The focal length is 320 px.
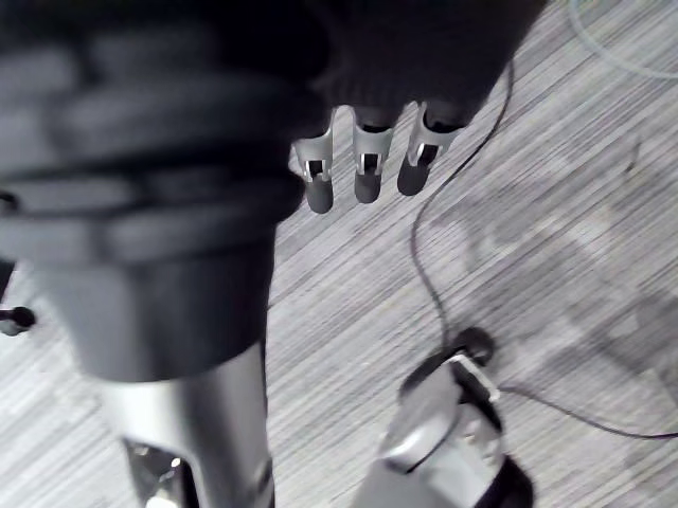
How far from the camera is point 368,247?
575mm

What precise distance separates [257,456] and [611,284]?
2.099 feet

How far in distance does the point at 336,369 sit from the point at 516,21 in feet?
1.908

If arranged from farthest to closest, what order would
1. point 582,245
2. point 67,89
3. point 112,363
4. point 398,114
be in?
point 582,245 > point 398,114 > point 112,363 > point 67,89

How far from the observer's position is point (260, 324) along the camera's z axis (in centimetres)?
7.5

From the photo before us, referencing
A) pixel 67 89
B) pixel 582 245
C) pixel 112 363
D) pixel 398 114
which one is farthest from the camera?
pixel 582 245

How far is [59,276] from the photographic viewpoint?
60mm

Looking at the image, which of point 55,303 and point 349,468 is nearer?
point 55,303

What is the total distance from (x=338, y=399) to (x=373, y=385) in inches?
2.78

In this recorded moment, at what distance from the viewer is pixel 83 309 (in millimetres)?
62

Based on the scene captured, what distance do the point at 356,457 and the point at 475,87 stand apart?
65.7 centimetres

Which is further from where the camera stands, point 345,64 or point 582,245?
point 582,245

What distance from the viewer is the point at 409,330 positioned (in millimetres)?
572

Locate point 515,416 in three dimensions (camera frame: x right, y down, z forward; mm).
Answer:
(317, 258, 548)

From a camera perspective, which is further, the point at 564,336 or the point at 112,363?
the point at 564,336

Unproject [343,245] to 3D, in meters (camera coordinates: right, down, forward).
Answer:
(0.024, -0.039, 0.581)

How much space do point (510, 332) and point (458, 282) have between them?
12.1 cm

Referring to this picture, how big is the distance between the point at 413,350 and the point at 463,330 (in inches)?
3.65

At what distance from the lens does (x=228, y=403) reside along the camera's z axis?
7.3cm

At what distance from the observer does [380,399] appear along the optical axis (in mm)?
585

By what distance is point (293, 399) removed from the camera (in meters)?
0.606

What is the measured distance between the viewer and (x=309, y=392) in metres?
0.602

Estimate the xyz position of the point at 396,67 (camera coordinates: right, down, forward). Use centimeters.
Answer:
(1.4, -4.1, 6.6)
